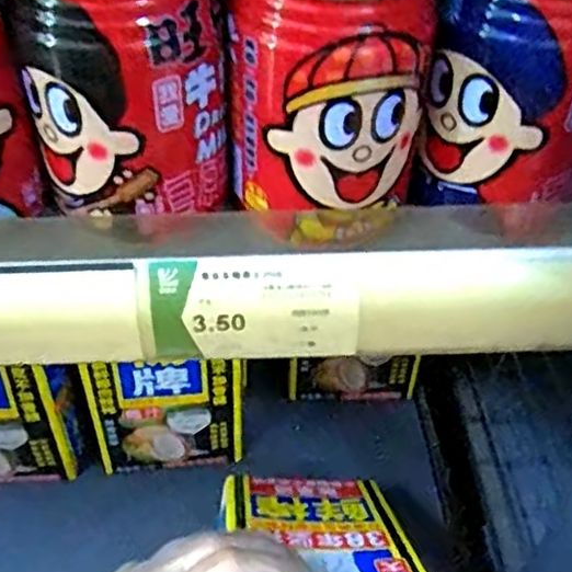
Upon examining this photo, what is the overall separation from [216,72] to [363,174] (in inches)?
2.22

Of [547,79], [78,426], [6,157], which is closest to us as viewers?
[547,79]

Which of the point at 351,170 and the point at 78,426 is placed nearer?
the point at 351,170

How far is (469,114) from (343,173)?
0.147 ft

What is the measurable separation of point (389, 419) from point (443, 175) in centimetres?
31.5

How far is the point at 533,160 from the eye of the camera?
22.8 centimetres

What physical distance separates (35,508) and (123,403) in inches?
4.52

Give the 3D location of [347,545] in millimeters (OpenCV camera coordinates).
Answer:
(31, 129, 360)

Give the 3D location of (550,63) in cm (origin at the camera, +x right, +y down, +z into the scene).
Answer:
(7.8, -6.6, 20.6)

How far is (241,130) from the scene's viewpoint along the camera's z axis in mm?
230

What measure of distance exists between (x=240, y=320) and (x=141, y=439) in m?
0.246

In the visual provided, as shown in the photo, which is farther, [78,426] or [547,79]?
[78,426]

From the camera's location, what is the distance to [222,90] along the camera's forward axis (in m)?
0.226

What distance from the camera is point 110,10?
0.616 feet

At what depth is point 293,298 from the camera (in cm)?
23.7

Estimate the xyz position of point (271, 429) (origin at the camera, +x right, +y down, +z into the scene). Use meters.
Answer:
(-0.011, 0.104, 0.519)

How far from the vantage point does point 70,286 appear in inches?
9.06

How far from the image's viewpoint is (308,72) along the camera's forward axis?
7.83 inches

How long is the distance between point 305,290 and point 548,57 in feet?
0.339

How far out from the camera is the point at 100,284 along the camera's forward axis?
231 millimetres

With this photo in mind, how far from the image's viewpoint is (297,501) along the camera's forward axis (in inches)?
15.92

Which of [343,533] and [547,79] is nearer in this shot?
[547,79]

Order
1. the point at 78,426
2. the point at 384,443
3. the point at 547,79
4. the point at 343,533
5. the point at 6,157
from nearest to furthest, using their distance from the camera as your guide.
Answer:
the point at 547,79, the point at 6,157, the point at 343,533, the point at 78,426, the point at 384,443
